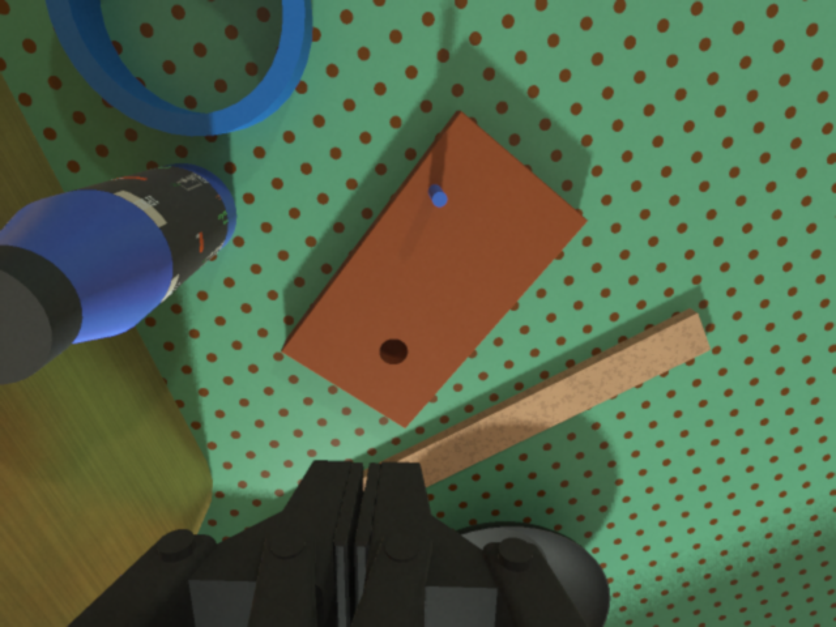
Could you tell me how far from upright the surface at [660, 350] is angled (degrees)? 90 deg
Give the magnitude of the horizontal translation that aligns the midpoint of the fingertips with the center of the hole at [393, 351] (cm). 4.3 centimetres
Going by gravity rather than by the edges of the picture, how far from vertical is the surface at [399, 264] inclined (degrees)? 90 deg
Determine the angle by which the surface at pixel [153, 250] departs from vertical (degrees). 1 deg
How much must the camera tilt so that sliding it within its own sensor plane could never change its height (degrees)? 22 deg
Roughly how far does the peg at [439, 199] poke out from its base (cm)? 2.2 centimetres
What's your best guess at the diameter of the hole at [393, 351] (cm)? 1.4 centimetres
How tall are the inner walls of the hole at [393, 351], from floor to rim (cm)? 1.2 centimetres
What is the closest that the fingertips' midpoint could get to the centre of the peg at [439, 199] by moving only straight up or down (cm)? 4.4 centimetres
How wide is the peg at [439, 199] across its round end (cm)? 0.6 centimetres
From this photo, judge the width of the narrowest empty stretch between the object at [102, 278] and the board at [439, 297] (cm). 4.9 centimetres
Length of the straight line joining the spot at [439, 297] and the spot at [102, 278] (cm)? 14.5 centimetres
